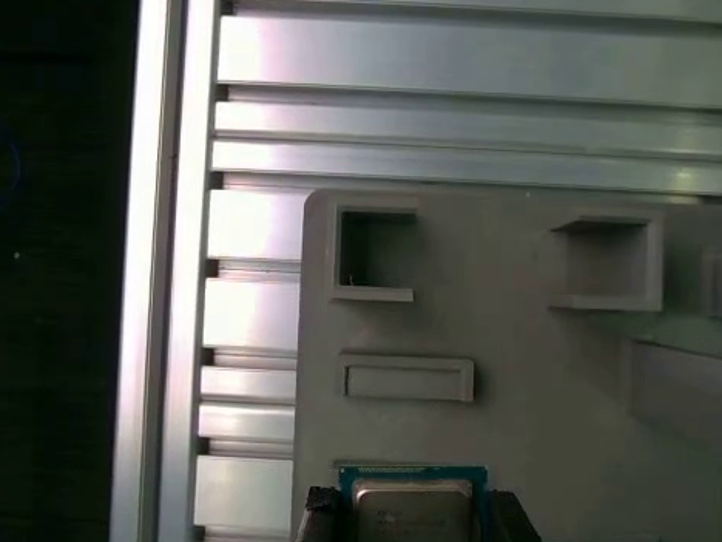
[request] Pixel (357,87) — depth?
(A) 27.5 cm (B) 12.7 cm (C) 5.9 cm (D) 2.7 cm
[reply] A
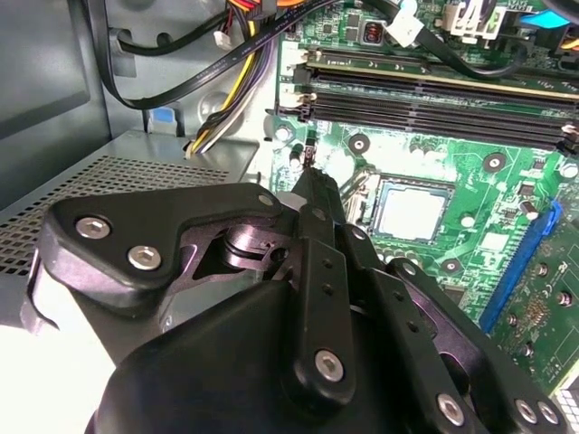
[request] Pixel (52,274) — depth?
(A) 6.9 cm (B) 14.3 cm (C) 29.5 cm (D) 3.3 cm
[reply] A
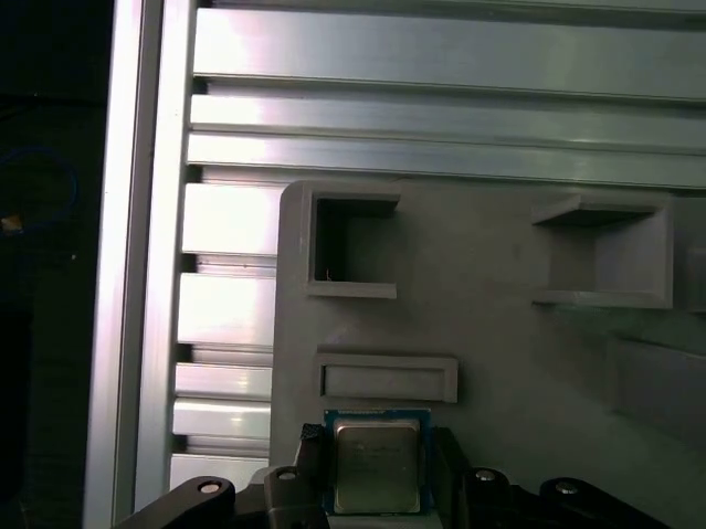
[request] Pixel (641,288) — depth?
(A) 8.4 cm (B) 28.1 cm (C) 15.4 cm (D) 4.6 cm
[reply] C
